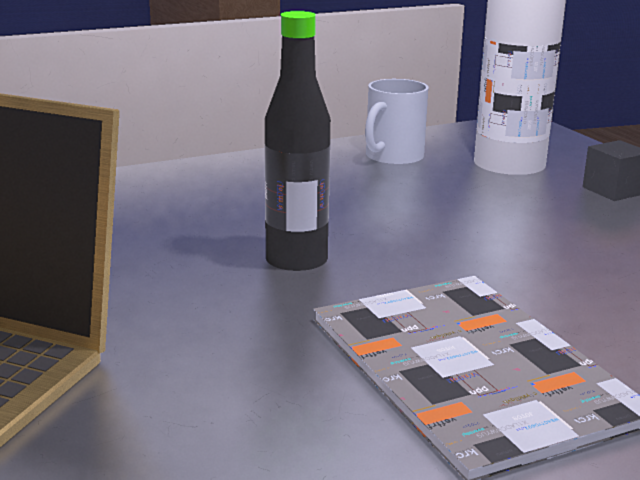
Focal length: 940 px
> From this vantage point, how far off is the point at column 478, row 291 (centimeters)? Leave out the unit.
82
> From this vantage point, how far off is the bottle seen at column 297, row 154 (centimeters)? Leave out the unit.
84
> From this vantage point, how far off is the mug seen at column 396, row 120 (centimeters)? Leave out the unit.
114
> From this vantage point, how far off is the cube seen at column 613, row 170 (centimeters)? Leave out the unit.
105
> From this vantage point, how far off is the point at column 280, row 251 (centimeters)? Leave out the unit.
88
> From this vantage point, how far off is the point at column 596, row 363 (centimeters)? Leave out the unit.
74
